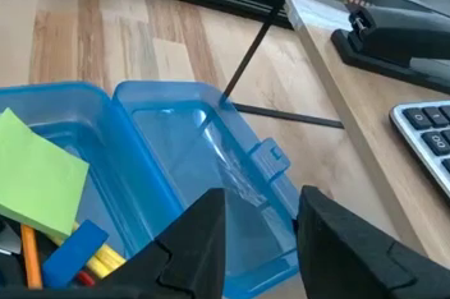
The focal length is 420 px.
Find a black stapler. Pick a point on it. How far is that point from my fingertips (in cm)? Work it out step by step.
Where the fingertips would meet: pixel (259, 205), depth: about 10.9 cm
Black stapler: pixel (398, 42), depth: about 33.0 cm
Ahead = object depth - fingertip depth = 33.0 - 10.9 = 22.1 cm
Right of the fingertips: about 13.2 cm
Down from the fingertips: about -9.2 cm
Straight-line distance = sqrt(ahead^2 + right^2 + down^2) = sqrt(22.1^2 + 13.2^2 + (-9.2)^2) = 27.3 cm
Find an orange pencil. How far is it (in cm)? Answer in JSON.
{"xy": [28, 234], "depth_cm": 26.8}
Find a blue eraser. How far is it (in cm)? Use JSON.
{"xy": [63, 266], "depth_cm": 26.1}
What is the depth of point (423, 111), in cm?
28.9
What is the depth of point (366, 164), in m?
0.266
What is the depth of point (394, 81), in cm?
34.3
